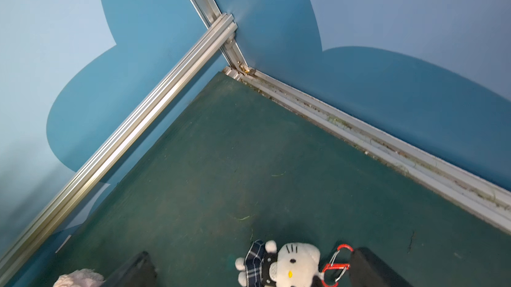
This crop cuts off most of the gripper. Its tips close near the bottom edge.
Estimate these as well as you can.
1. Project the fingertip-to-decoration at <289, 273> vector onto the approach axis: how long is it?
That'd be 90 mm.
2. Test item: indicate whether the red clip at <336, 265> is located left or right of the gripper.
Right for the red clip at <336, 265>.
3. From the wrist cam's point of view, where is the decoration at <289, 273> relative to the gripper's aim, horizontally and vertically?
44 mm right and 140 mm down should do it.
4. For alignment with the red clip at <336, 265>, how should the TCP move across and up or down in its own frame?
To center the red clip at <336, 265> on the tool axis, the gripper moves 104 mm right and 146 mm down.
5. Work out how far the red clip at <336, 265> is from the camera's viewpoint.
It's 252 mm away.
